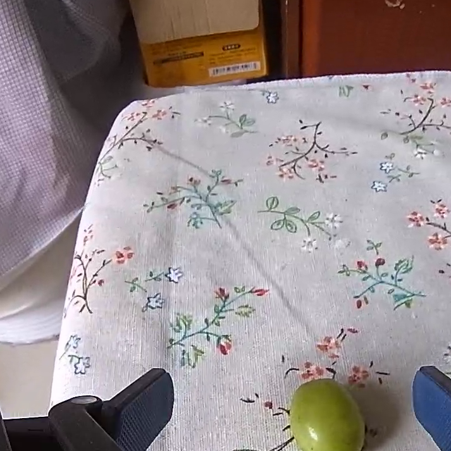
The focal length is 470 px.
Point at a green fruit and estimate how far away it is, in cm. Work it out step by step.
Pixel: (326, 422)
Endpoints: (293, 437), (359, 410)
Apparent size = sqrt((359 - 293)^2 + (437 - 410)^2) = 71 px
True size: about 2.7 cm
Distance from the camera = focal length * true size / apparent size = 470 * 2.7 / 71 = 17.9 cm
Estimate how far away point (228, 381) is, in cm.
20.1
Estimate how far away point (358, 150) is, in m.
0.294
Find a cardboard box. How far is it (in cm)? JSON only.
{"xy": [200, 31], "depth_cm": 41.3}
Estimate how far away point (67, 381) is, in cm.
19.5
